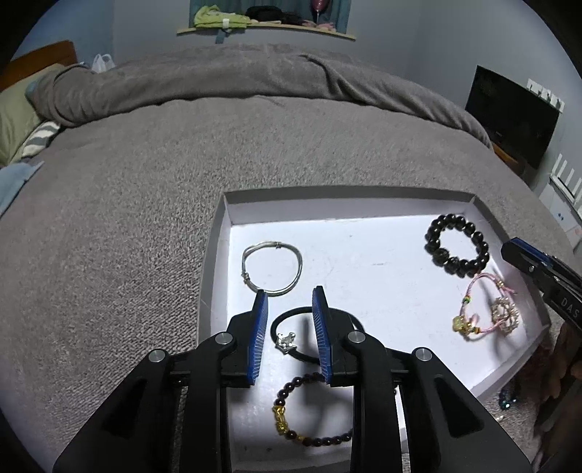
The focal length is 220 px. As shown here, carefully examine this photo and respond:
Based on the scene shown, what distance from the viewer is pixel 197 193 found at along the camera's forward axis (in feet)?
0.71

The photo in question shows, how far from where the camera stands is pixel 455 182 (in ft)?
0.96

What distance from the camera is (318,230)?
19.5cm

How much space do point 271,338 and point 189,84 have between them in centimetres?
62.6

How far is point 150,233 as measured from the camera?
6.91 inches

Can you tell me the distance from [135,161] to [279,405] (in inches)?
13.48

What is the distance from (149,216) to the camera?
0.619 feet

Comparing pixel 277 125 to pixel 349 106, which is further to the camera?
pixel 349 106

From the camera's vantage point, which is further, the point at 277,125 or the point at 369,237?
the point at 277,125

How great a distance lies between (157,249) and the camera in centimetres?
16.5

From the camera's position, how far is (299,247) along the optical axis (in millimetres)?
181

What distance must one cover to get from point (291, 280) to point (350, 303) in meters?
0.05

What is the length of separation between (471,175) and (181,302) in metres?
0.51

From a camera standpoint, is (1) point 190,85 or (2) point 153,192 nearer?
(2) point 153,192

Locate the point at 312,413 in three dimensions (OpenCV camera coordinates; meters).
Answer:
(0.012, 0.099, 0.100)

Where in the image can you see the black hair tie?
(291, 338)

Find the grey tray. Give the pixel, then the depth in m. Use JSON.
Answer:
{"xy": [215, 254], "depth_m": 0.141}

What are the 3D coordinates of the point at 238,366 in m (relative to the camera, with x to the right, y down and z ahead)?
(-0.019, 0.045, 0.069)

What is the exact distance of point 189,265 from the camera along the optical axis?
0.524 ft

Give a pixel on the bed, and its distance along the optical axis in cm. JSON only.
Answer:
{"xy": [127, 181], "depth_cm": 22.5}
